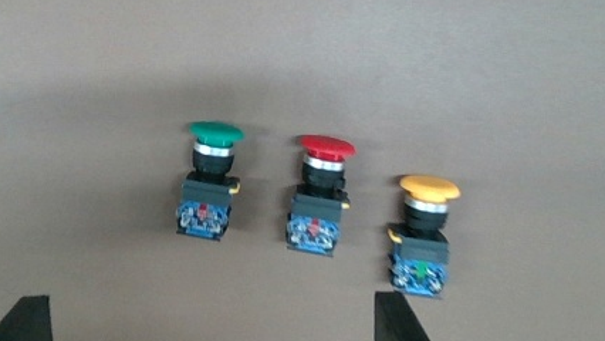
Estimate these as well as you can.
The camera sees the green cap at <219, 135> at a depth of 37.2 cm.
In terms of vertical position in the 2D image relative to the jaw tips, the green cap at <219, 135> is further up.
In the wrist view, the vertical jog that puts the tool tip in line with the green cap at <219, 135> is 1.3 cm up.
